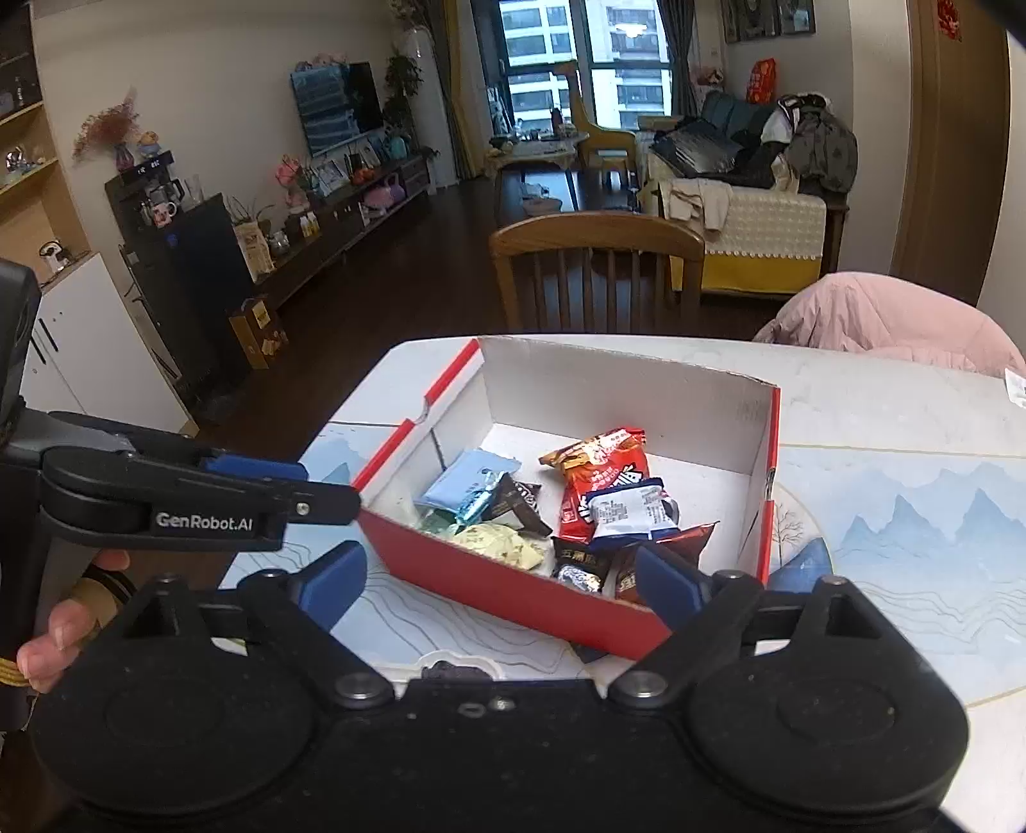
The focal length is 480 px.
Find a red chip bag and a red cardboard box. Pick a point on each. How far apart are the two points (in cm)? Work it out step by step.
Red chip bag: pixel (599, 474), depth ≈ 40.2 cm
Red cardboard box: pixel (513, 592), depth ≈ 29.2 cm
Gap across the image ≈ 10.1 cm
Depth gap = 40.2 - 29.2 = 11.0 cm
Straight-line distance = √(gap across the image² + depth gap²) = √(10.1² + 11.0²) = 14.9 cm
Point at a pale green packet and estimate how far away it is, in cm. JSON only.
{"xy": [504, 545], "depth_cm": 35.1}
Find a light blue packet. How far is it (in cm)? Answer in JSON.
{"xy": [467, 481], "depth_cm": 40.6}
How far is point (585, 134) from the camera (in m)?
3.49
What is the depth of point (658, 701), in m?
0.05
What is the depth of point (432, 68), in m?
3.54
